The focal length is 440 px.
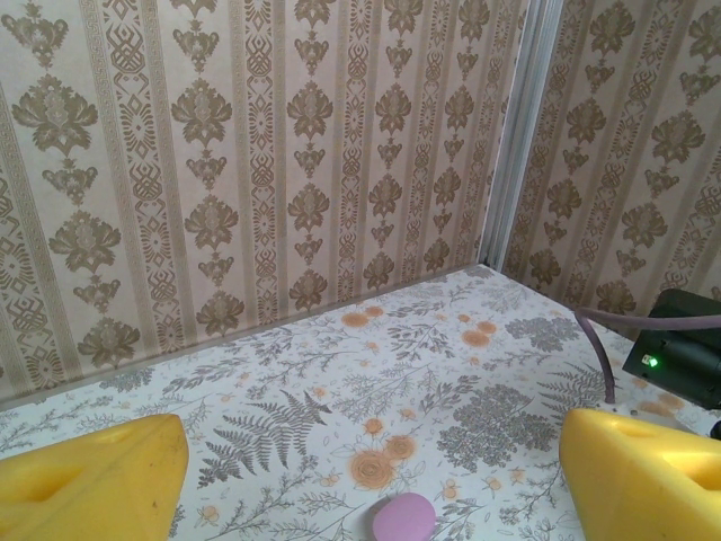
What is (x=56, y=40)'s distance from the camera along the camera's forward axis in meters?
0.41

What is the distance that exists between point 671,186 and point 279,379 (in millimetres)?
625

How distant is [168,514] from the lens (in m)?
0.09

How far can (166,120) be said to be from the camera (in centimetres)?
48.7

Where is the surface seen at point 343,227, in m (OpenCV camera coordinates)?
(-0.034, -0.069, 0.693)

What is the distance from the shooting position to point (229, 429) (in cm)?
46.6

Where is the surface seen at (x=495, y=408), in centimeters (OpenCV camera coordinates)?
(15.7, 16.4, 52.4)

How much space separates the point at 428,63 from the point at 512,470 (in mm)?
564

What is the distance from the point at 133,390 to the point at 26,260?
18.1 centimetres

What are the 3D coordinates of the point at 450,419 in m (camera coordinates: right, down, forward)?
(0.098, 0.170, 0.502)

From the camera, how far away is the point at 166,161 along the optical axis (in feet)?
1.65

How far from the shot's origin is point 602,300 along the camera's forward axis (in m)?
0.77

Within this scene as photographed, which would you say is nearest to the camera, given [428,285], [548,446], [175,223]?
[548,446]

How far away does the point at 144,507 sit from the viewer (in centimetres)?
7.8

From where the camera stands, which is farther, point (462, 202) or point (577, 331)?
point (462, 202)

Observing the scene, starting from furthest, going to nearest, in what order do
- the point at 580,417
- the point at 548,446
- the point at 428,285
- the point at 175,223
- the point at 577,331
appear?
the point at 428,285
the point at 577,331
the point at 175,223
the point at 548,446
the point at 580,417

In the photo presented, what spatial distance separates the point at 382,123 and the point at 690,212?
1.532 ft

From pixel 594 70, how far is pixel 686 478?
796mm

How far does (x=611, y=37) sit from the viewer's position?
2.192ft

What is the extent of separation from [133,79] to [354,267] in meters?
0.41

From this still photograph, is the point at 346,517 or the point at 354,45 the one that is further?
the point at 354,45

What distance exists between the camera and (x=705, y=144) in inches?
23.62

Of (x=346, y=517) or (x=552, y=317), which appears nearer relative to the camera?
(x=346, y=517)
